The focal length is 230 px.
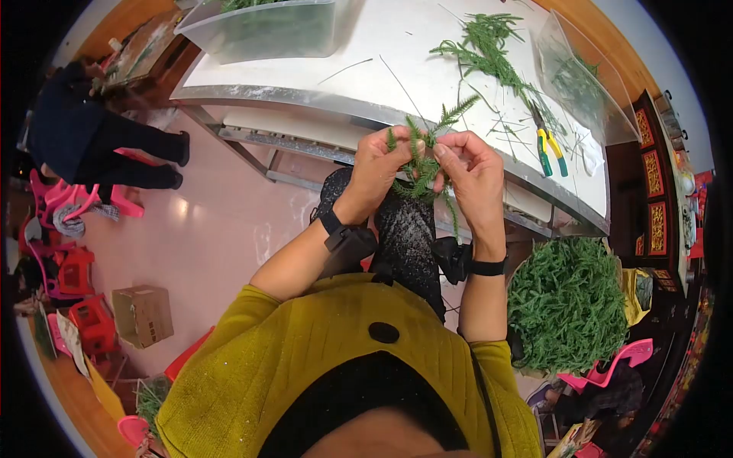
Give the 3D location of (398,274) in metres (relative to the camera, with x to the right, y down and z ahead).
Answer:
(0.069, 0.081, 0.465)

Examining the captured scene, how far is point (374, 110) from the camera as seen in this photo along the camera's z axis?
0.313m

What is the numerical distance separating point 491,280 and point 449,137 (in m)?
0.177

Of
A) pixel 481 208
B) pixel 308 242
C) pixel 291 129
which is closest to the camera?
pixel 481 208

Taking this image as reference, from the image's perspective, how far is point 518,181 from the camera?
1.054ft

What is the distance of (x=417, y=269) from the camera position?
45.7 centimetres

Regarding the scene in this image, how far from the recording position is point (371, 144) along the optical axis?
253mm

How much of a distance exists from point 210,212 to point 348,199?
3.521 ft

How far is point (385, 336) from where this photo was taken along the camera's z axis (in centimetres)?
25.3

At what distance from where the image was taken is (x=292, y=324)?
0.225 metres

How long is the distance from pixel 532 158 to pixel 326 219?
364 mm

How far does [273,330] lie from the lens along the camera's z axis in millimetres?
208

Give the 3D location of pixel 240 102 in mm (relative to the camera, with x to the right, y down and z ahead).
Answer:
(-215, -231, 320)

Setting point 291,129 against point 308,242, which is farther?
point 291,129

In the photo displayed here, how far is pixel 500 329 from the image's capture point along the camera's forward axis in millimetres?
287

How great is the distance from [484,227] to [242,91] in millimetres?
423

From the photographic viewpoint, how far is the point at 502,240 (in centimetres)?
22.7

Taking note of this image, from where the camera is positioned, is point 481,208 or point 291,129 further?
point 291,129

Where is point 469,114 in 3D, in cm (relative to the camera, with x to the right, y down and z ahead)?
(17.3, -19.7, 31.8)

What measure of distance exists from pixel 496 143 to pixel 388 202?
0.850 ft

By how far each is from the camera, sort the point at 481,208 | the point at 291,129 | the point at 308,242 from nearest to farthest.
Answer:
the point at 481,208
the point at 308,242
the point at 291,129

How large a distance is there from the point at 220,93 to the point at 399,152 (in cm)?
35.0
